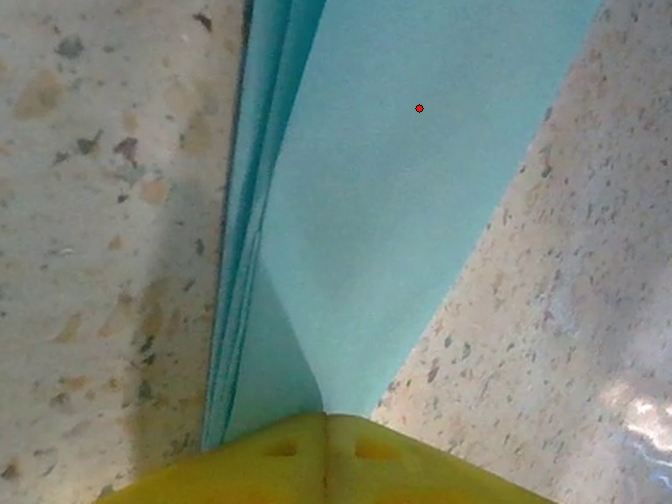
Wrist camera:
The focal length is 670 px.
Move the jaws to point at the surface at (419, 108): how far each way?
0.012 meters right and 0.044 meters up to line up with the surface at (419, 108).
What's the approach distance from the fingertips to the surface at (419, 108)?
0.019 meters more.
